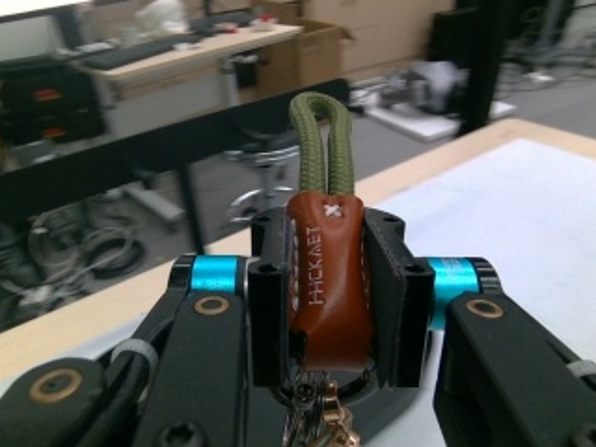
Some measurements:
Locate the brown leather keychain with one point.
(x=328, y=280)

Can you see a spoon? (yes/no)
No

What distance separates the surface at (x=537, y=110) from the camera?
Around 100.8 inches

